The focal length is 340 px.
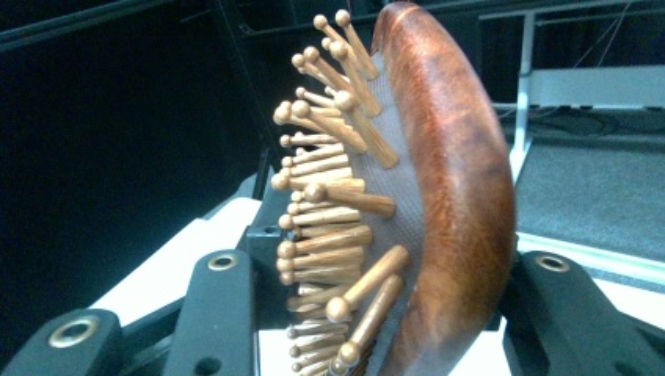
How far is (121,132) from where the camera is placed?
1.041 m

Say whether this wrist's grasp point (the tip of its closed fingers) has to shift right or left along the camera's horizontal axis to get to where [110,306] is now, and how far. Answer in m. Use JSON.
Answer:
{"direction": "left", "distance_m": 0.328}

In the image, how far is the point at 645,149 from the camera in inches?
56.09

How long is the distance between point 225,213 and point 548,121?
5.683ft

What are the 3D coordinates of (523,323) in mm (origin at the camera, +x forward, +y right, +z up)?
(67, 38, -27)

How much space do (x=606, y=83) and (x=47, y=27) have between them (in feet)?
5.843

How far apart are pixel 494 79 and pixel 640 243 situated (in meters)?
0.971

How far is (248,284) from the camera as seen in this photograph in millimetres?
68

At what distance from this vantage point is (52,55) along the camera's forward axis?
87.0 centimetres

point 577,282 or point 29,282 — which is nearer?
point 577,282

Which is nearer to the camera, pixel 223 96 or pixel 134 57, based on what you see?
pixel 134 57

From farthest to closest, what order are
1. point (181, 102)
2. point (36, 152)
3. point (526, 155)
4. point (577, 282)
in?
1. point (526, 155)
2. point (181, 102)
3. point (36, 152)
4. point (577, 282)

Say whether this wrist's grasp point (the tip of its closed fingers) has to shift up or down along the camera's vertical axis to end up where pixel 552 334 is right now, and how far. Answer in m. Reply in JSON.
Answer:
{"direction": "down", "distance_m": 0.018}

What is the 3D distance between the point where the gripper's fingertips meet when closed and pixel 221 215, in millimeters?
576

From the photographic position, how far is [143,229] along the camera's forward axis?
1.147 m

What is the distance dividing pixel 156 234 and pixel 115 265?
0.155 meters

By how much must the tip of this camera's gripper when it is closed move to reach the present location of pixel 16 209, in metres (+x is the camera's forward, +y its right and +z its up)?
(0.752, -0.814, -0.049)

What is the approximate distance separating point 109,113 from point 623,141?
2005mm

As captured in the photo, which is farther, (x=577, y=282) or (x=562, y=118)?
(x=562, y=118)

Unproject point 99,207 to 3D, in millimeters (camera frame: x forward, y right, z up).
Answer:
(1023, -702, -61)

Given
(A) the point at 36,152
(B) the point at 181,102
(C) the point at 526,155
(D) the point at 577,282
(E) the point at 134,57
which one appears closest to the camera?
(D) the point at 577,282

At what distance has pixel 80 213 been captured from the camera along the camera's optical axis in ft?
3.228

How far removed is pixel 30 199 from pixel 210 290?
3.677ft

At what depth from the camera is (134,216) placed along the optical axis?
1.115m

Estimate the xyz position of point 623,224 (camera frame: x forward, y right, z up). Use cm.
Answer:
(115.7, 99.7, -12.8)

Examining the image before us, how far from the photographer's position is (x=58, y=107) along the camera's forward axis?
901 mm

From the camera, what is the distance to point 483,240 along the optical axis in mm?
53
